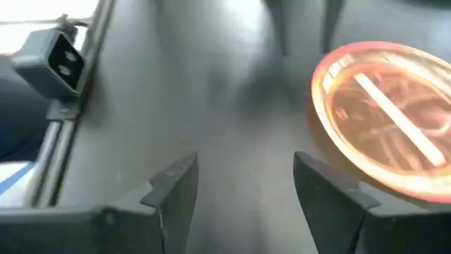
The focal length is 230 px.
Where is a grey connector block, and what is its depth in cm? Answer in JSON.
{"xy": [53, 59], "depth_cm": 18.0}
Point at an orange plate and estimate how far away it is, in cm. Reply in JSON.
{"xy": [387, 134], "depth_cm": 19.3}
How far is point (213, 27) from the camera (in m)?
0.268
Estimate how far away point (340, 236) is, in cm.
7.2
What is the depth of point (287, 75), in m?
0.230
